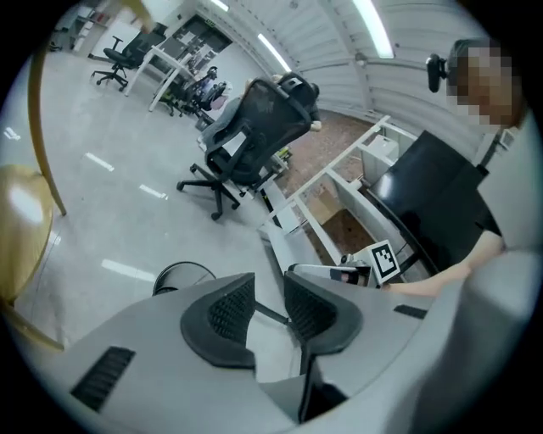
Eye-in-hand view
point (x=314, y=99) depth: 61.1 cm
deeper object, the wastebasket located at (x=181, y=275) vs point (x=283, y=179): Point (x=283, y=179)
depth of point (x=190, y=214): 85.1 cm
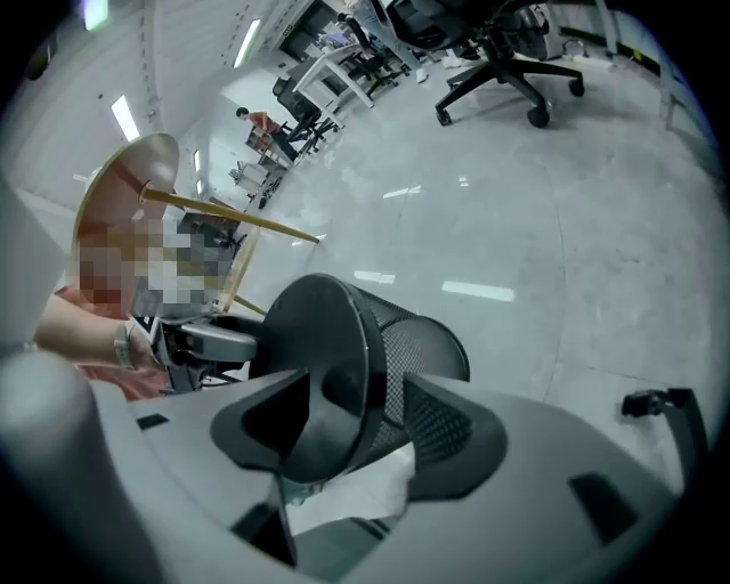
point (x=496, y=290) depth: 26.6 cm
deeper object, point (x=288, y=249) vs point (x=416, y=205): Point (x=288, y=249)
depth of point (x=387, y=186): 59.2 cm
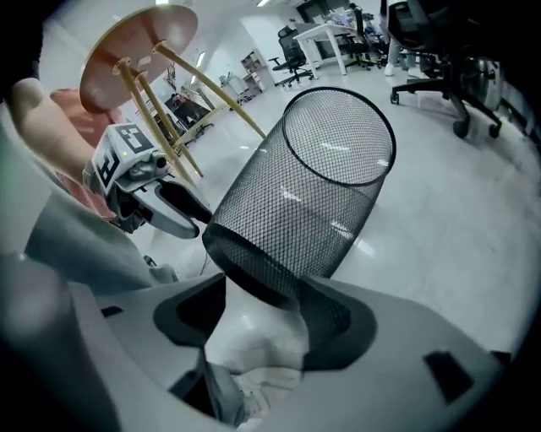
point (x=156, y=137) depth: 33.5 cm
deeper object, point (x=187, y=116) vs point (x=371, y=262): Point (x=187, y=116)
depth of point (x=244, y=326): 22.0 cm
